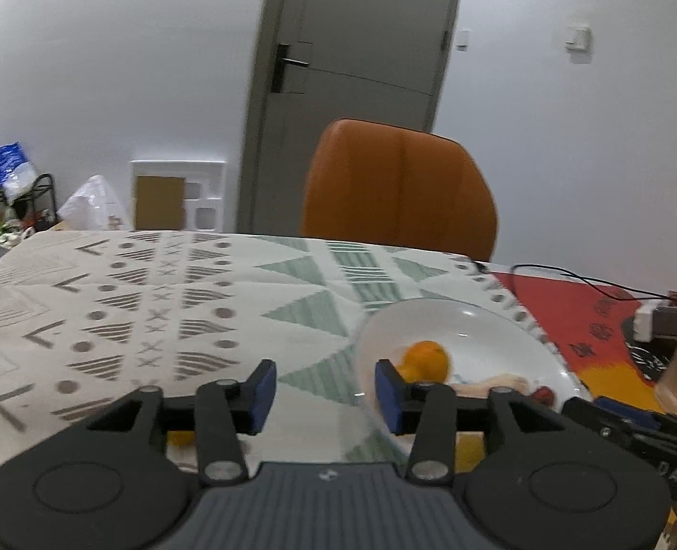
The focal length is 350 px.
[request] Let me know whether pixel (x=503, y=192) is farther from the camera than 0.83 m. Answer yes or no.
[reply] yes
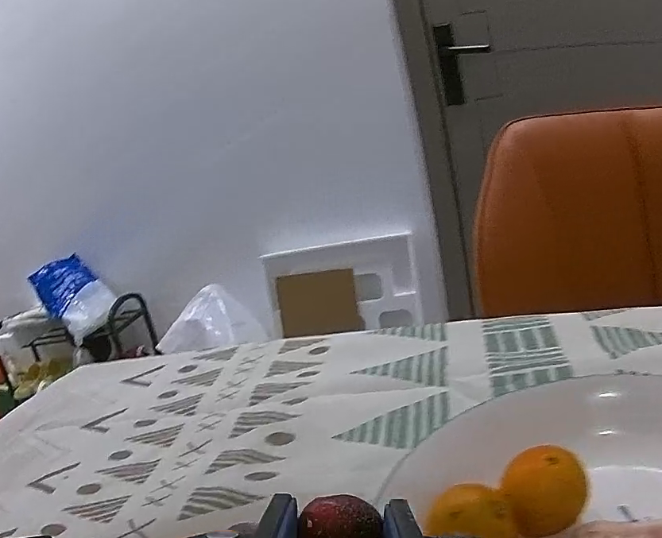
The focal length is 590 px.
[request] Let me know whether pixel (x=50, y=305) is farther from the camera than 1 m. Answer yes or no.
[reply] yes
